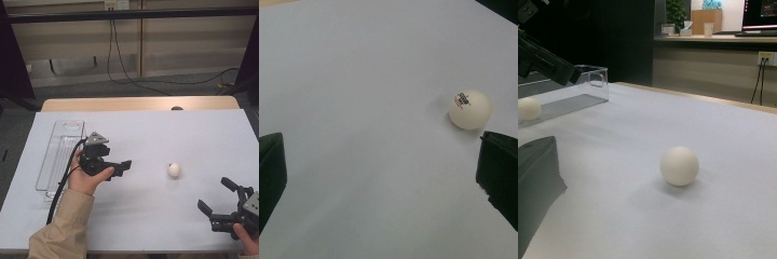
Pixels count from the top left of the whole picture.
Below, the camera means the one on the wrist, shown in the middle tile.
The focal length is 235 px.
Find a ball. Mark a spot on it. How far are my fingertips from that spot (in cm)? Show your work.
Where the fingertips would meet: at (378, 145), depth ≈ 11.4 cm
Ball: at (468, 109), depth ≈ 22.2 cm
Forward = object depth − fingertip depth = 22.2 − 11.4 = 10.8 cm
Right of the fingertips ≈ 9.5 cm
Down from the fingertips ≈ -2.7 cm
Distance = √(forward² + right² + down²) = √(10.8² + 9.5² + (-2.7)²) = 14.6 cm
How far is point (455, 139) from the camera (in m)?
0.238
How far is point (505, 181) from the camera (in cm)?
6.9
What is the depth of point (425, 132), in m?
0.236
